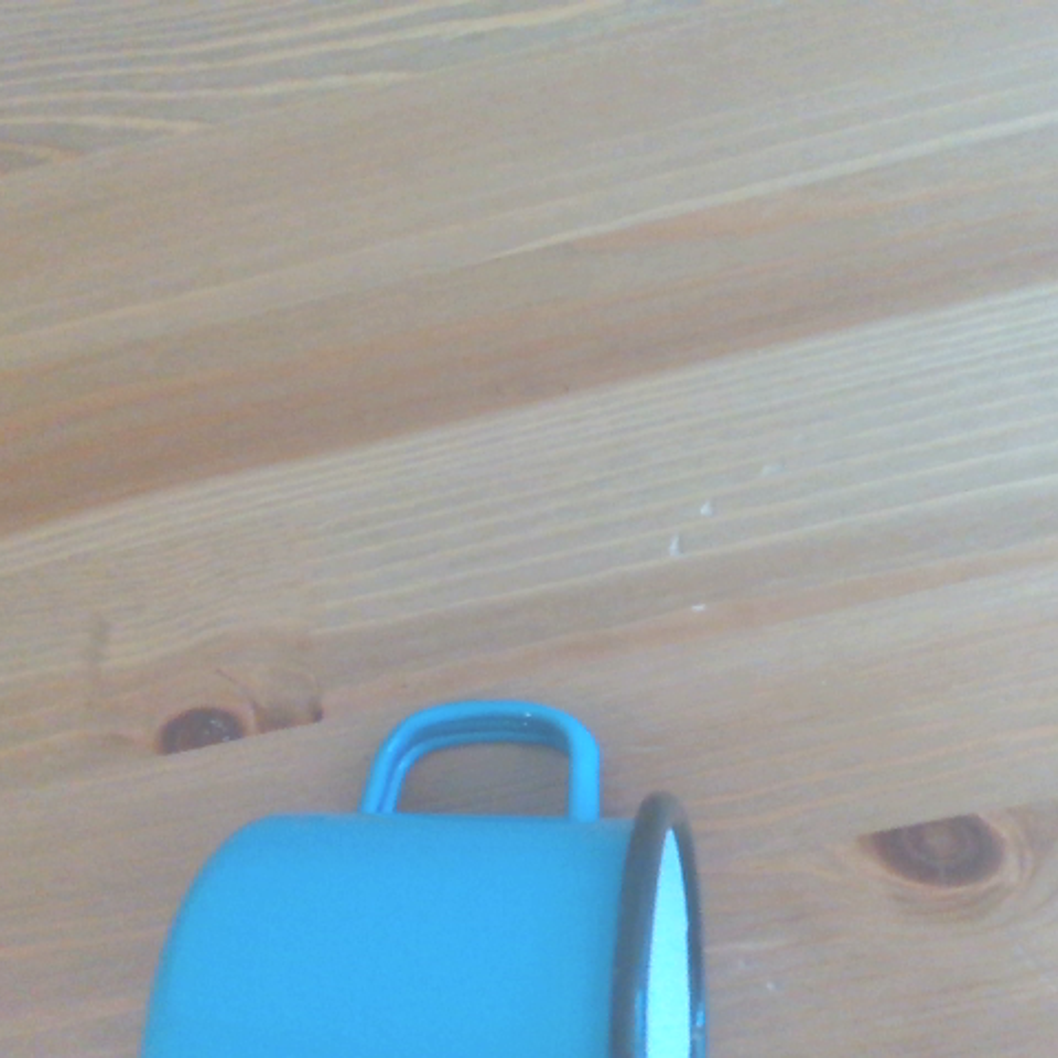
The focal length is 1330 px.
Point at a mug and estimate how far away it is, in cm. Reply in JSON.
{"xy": [419, 940], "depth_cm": 20.7}
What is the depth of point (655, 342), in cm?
29.1
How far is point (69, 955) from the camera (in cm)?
28.7
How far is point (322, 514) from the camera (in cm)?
29.3
